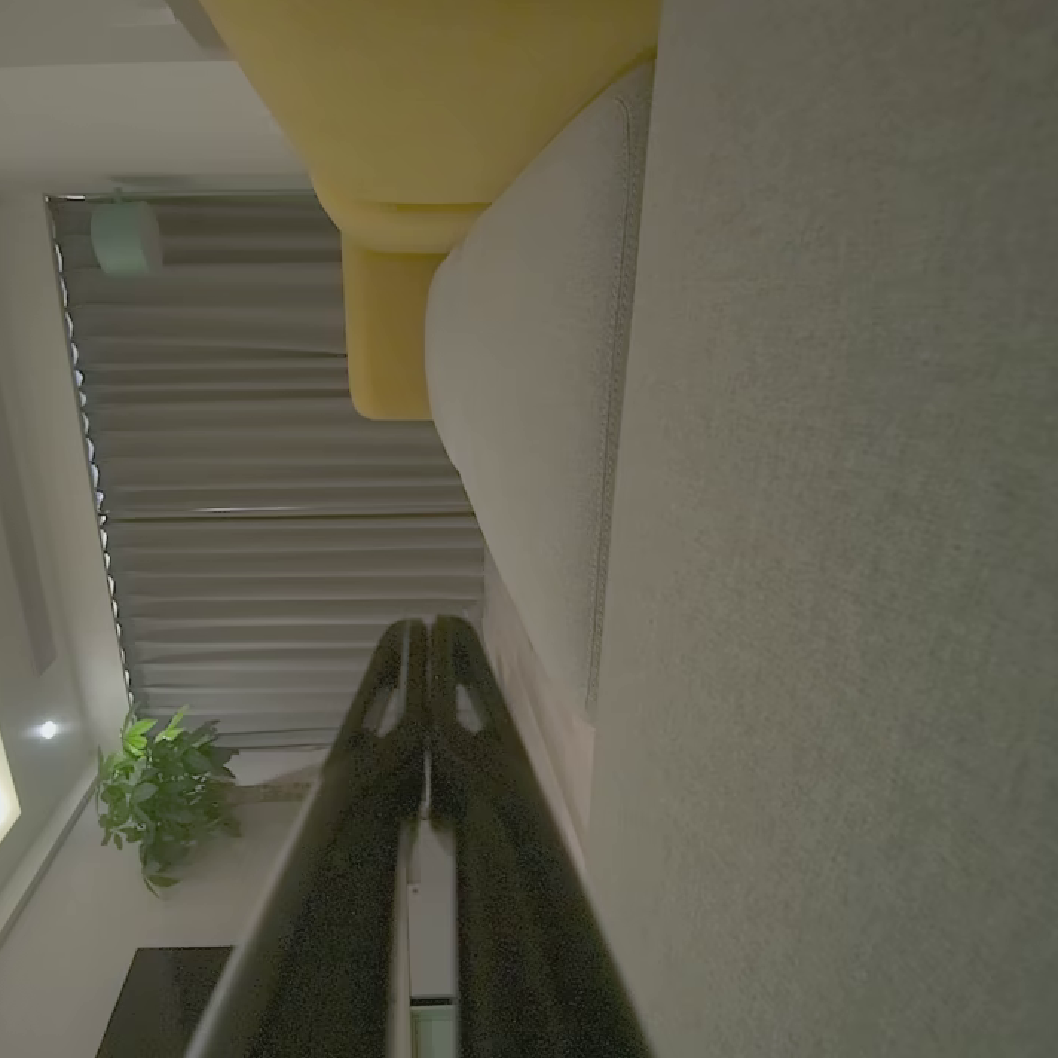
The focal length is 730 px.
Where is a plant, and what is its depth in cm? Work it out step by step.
Position in the image: (165, 777)
Opposite edges: (97, 806), (226, 799)
Span in pixels = √((226 - 97)² + (806 - 799)²) = 129 px
Real span ≈ 60.0 cm
Distance = focal length × real span / span in pixels = 730 × 60.0 / 129 = 339.5 cm
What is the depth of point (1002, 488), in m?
0.14
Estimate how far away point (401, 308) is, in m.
2.71
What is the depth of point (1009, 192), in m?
0.14
